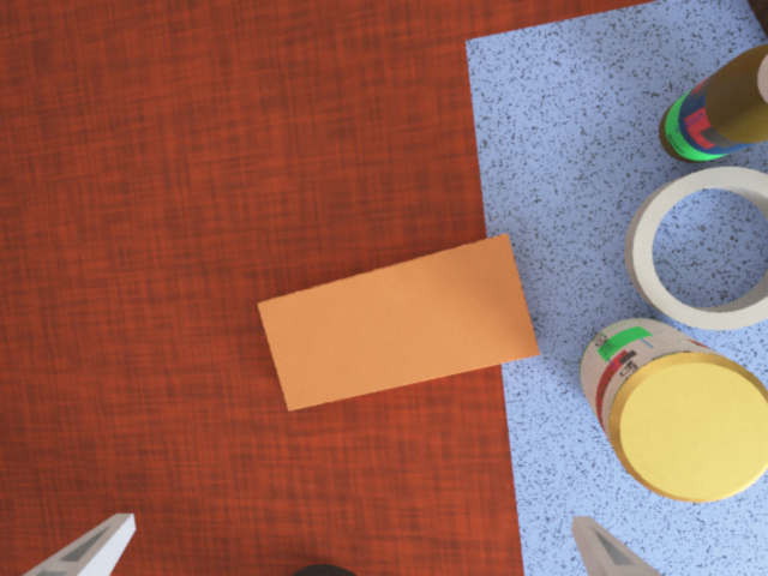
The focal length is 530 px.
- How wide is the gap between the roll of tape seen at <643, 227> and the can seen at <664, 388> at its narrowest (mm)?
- 5 millimetres
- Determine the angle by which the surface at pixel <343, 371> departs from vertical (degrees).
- 90 deg
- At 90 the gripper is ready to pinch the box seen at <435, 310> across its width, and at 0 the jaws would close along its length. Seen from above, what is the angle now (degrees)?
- 16 deg
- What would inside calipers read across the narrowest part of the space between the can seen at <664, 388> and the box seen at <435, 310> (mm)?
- 29 millimetres
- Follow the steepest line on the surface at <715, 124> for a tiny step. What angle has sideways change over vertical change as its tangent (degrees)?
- 0 deg
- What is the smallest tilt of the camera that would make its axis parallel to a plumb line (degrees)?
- 14 deg
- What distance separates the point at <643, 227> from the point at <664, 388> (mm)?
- 115 millimetres
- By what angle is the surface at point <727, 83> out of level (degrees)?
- 72 deg
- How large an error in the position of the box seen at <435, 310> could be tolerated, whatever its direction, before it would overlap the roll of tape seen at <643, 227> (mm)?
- 68 millimetres
